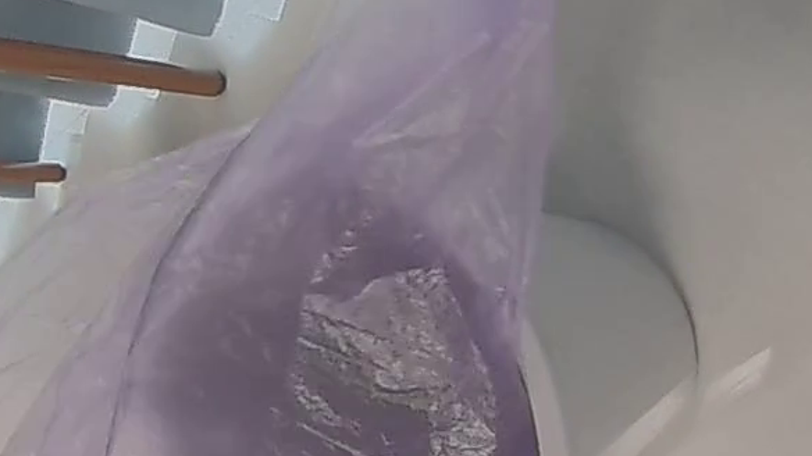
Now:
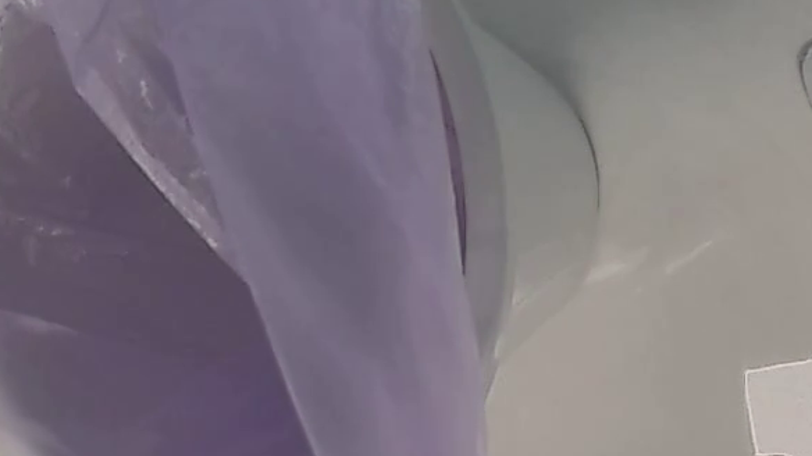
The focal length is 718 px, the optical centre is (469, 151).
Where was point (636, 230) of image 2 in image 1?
[734, 374]
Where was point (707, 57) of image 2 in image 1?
[780, 210]
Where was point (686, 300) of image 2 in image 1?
[786, 435]
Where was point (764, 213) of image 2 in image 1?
out of view
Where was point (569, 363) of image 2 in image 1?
out of view
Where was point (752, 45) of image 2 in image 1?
out of view
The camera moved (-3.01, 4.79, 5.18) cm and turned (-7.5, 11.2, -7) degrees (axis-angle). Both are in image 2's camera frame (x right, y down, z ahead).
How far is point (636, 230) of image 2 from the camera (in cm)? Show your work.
In image 1: (734, 374)
Lens distortion: too large to triangulate
Depth by eye: about 38.9 cm
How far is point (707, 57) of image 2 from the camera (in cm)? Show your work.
In image 1: (780, 210)
Lens distortion: too large to triangulate
Depth by eye: about 37.7 cm
